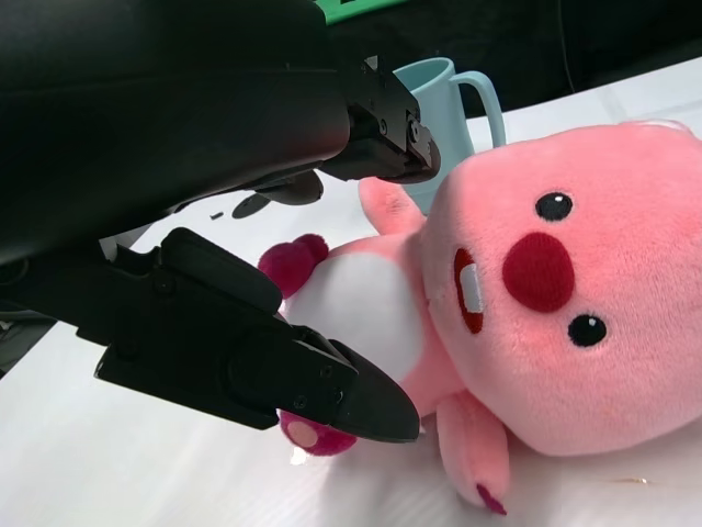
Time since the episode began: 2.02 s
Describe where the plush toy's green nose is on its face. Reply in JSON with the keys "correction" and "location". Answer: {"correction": "the nose is red, not green", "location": "between the two black eyes"}
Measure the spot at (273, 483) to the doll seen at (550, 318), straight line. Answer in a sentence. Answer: In the real scene, the spot at (273, 483) and the doll seen at (550, 318) are separated by 160 millimeters, point to point.
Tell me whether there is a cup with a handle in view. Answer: Yes, there is a light blue cup with a handle behind the plush toy.
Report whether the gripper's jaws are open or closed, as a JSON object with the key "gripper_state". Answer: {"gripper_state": "open"}
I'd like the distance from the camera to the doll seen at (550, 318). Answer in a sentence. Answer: Along the camera's viewing axis, the doll seen at (550, 318) is 129 millimeters out.
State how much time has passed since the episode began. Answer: 2.02 seconds
